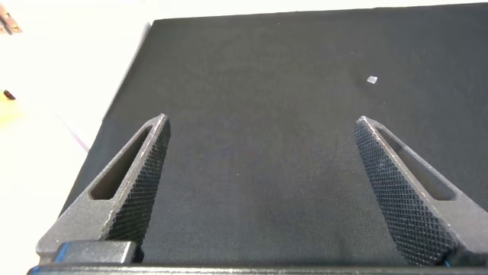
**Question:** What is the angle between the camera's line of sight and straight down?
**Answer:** About 39°

